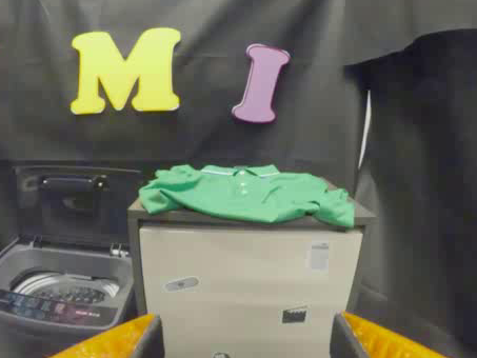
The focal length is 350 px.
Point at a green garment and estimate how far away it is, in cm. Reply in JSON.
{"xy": [256, 195], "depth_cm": 57.5}
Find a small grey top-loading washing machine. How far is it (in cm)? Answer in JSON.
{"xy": [50, 292], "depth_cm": 72.8}
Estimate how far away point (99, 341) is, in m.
0.117
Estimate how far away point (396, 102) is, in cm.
90.0
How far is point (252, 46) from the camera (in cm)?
102.5
